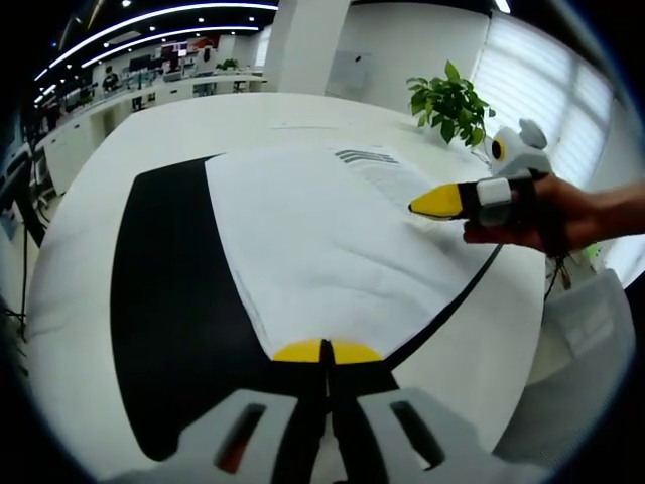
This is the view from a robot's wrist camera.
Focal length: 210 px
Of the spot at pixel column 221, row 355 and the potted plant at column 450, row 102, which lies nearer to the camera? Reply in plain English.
The spot at pixel column 221, row 355, by the look of it.

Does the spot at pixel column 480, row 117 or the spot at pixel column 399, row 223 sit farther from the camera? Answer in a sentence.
The spot at pixel column 480, row 117 is deeper.

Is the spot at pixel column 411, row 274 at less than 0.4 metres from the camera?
yes

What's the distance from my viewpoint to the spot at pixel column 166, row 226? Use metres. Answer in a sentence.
It's 0.158 metres away.

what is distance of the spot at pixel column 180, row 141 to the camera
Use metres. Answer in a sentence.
It's about 0.287 metres away.

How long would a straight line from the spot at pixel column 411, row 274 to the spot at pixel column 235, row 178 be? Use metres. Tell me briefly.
About 0.212 metres, straight-line.

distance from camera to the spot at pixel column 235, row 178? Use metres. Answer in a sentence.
The camera is 0.225 metres from the spot at pixel column 235, row 178.

